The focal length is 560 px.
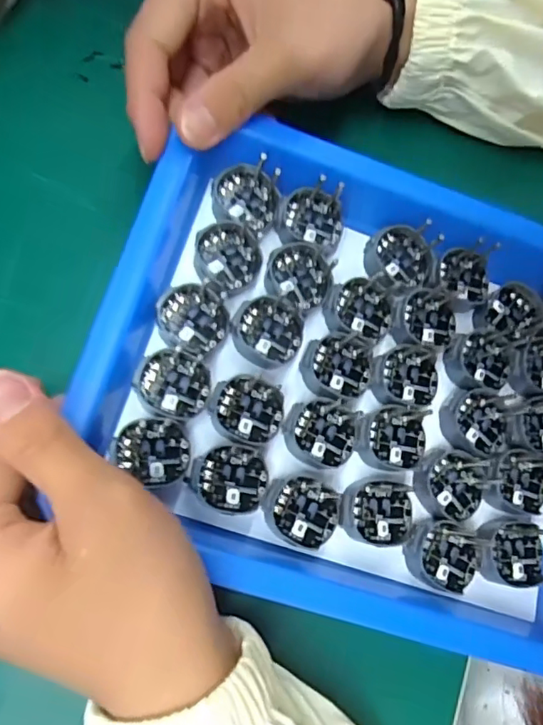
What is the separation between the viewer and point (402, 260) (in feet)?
0.807

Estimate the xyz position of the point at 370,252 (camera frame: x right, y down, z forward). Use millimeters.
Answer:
(43, -48, 243)

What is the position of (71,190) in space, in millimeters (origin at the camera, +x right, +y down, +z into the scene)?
(-90, -77, 251)

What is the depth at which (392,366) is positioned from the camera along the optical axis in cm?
23.1

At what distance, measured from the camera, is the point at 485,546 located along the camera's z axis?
0.734 ft

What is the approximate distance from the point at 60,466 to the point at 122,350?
7.3 cm

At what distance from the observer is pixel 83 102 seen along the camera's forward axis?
26.3 centimetres

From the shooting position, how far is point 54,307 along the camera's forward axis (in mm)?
236

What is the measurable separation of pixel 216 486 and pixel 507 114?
216 millimetres

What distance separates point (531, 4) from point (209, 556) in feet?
0.849

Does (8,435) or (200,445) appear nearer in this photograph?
(8,435)

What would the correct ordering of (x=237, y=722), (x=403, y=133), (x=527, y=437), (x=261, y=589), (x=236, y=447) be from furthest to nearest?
(x=403, y=133) → (x=527, y=437) → (x=236, y=447) → (x=261, y=589) → (x=237, y=722)

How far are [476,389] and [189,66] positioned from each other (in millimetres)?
181

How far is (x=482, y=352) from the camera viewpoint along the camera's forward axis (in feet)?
0.794

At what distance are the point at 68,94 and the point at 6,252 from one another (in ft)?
0.277

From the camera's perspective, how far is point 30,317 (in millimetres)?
235

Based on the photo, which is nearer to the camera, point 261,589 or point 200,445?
point 261,589

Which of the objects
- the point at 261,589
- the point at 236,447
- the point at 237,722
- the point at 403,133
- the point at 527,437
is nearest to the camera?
the point at 237,722

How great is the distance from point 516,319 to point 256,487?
0.139m

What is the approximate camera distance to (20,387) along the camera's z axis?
0.539 ft

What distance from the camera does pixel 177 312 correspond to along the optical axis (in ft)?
0.718

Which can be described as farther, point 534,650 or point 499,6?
point 499,6

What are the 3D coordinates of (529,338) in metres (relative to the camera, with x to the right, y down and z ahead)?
(0.114, -0.011, 0.246)
